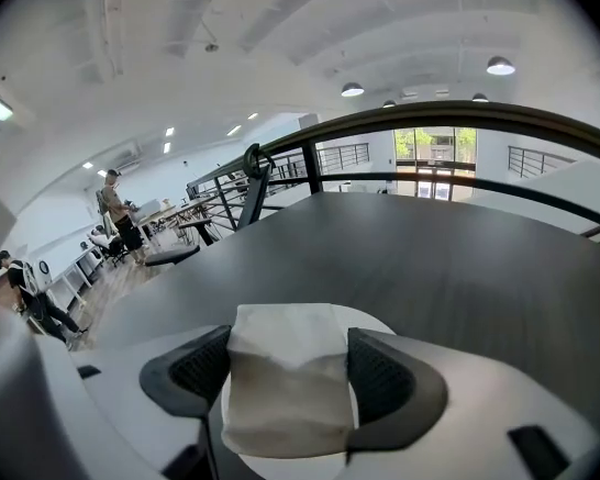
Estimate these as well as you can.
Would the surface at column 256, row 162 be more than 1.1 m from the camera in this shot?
nope
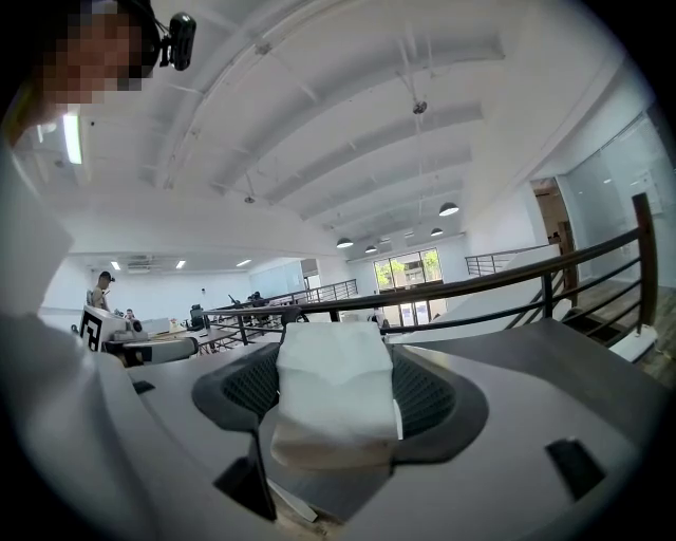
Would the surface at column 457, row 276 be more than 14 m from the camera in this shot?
nope
